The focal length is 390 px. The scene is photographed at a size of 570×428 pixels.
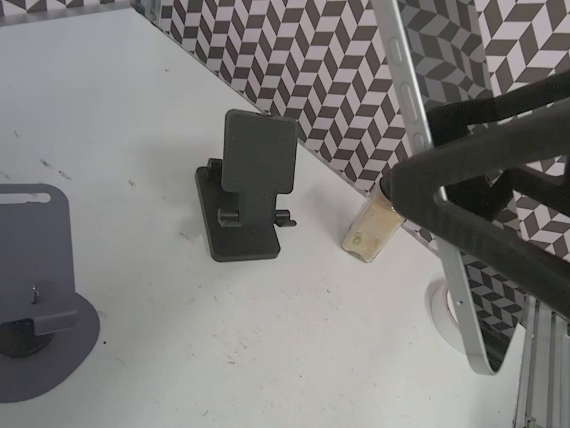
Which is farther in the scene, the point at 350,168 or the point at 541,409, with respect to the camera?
the point at 350,168

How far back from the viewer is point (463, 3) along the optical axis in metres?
0.14

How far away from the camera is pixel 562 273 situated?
3.68 inches

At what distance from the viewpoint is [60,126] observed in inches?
17.45

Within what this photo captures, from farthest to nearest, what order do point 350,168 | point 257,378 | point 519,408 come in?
point 350,168, point 519,408, point 257,378

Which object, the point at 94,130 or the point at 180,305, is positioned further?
the point at 94,130

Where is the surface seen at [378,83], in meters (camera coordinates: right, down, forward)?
(0.136, -0.167, 0.527)

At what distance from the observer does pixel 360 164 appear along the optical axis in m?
0.60

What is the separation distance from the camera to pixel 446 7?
0.13 meters

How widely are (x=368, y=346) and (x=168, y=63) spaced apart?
17.18 inches

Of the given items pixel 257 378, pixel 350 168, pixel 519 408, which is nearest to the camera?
pixel 257 378

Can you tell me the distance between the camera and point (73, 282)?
274 millimetres

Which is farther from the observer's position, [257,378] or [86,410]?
[257,378]

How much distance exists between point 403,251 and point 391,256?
25 mm

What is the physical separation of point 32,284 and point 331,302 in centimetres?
25.3

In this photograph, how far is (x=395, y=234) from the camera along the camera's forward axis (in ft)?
1.67

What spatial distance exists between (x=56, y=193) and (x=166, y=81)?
327mm

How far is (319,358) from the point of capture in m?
0.37

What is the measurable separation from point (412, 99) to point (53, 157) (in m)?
0.39

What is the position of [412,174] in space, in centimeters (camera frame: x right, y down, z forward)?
(4.0, -1.1, 11.4)

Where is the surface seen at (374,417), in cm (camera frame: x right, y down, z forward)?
(8.5, 17.7, 34.6)

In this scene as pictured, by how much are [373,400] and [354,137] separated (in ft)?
1.18

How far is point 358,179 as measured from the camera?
2.020ft
